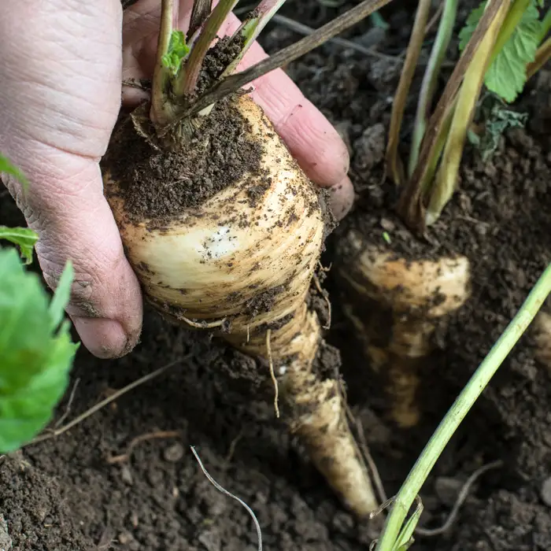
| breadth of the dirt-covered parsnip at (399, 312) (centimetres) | 4.8 |
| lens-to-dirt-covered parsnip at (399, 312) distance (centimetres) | 39.8 |
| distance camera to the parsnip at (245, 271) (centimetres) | 31.0 |
